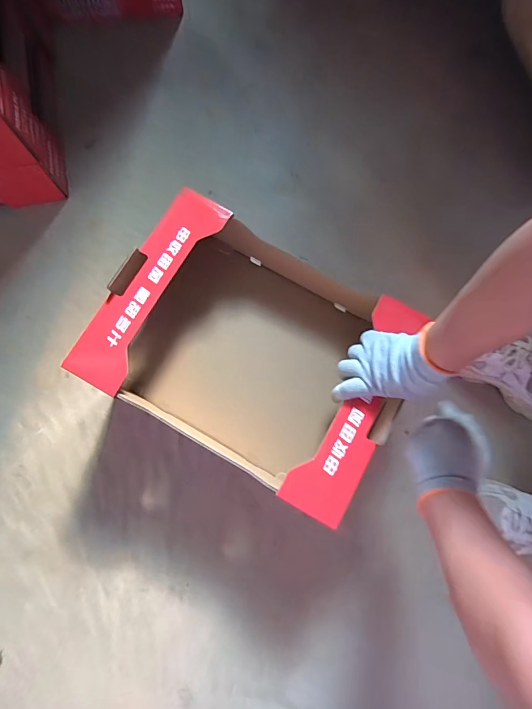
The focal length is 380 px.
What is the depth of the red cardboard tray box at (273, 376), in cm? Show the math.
Endpoints: (117, 273), (388, 436)
Physical size ≈ 44.9 cm
Size in the image = √((388 − 117)² + (436 − 273)²) = 316 px
Distance from the camera = focal length × physical size / size in the image = 380 × 44.9 / 316 = 54.0 cm
